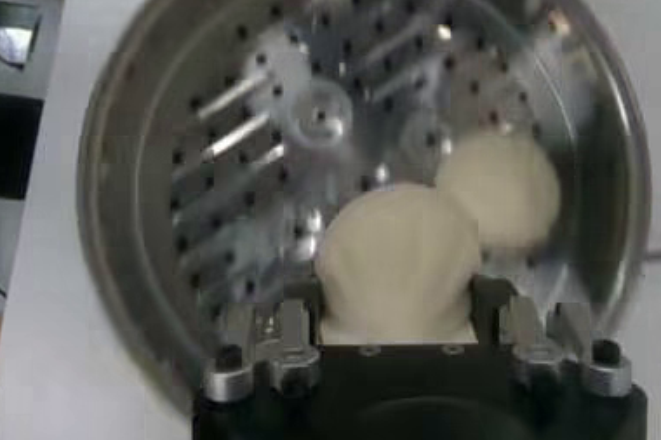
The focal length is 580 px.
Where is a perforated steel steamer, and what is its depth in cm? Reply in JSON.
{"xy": [364, 30], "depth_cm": 37.5}
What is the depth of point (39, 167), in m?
0.492
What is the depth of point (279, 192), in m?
0.360
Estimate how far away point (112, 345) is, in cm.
48.2
